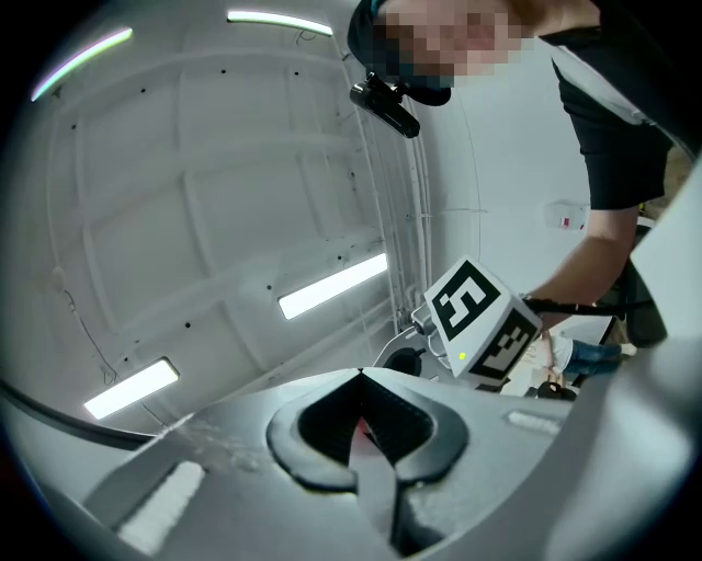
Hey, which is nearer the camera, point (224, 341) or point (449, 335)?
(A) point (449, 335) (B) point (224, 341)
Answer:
A
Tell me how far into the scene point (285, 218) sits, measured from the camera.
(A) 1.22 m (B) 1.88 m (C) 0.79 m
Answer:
B
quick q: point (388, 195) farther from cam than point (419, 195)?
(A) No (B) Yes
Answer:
B
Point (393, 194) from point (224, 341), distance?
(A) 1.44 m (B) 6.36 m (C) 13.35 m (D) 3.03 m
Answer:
D
